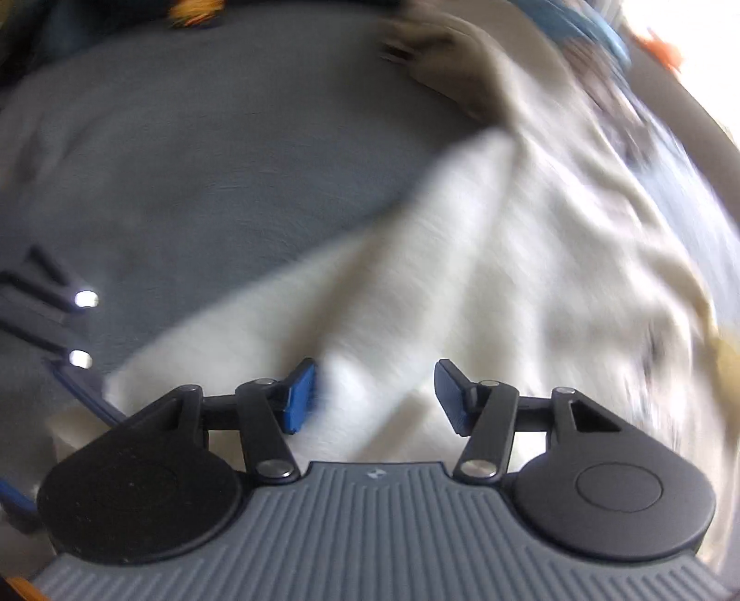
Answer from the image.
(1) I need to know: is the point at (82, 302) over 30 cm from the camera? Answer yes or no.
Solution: No.
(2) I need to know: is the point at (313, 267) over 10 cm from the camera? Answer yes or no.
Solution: Yes.
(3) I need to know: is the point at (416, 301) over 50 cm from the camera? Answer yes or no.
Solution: No.
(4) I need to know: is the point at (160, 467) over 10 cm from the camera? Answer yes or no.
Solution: No.
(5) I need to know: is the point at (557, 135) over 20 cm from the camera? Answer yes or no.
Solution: Yes.
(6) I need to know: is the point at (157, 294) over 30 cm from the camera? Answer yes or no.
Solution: No.
